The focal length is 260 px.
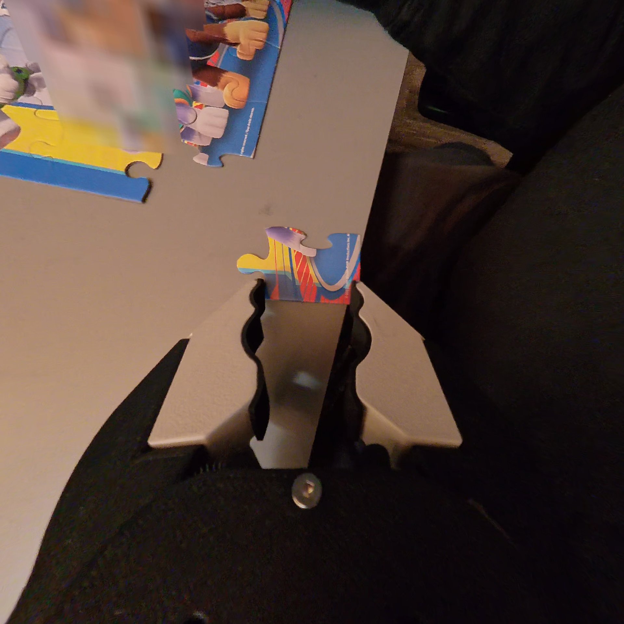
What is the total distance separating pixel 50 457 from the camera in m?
0.13

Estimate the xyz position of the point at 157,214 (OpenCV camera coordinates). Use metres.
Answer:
(-0.092, -0.059, 0.157)

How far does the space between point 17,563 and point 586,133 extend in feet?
1.22

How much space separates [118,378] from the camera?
13.9 centimetres

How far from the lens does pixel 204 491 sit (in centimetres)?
5.0

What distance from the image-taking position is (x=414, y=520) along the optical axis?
0.152 feet

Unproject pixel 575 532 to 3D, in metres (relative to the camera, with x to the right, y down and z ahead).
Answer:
(0.110, 0.092, 0.109)

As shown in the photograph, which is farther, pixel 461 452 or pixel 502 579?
pixel 461 452

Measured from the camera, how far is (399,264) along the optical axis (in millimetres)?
231

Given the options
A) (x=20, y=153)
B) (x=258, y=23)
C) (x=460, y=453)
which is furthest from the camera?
(x=258, y=23)

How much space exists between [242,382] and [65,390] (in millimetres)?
125

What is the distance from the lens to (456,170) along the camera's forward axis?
0.844 ft

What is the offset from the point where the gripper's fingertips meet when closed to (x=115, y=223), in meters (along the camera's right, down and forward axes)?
(-0.116, -0.038, 0.002)

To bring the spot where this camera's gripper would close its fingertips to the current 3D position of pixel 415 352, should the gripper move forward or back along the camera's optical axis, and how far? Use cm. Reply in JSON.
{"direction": "back", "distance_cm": 6.4}

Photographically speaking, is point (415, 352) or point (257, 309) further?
point (257, 309)

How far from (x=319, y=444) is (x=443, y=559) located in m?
0.11

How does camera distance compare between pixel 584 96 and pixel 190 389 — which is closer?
pixel 190 389

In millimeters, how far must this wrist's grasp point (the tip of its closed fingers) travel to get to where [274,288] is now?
22

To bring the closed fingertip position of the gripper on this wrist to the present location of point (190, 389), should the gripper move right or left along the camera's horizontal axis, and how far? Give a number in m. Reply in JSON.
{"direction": "left", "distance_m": 0.035}

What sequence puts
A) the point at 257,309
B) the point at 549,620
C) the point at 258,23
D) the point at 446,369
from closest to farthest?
the point at 549,620, the point at 446,369, the point at 257,309, the point at 258,23

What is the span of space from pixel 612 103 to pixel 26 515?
375 millimetres

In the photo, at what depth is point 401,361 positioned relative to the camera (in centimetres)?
8.5

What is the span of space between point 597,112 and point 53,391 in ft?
1.12

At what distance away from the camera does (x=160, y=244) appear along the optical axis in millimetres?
154

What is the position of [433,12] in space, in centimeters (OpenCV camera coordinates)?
(7.8, -19.4, 16.9)

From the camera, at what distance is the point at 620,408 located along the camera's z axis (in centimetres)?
10.9

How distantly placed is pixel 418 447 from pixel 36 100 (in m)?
0.28
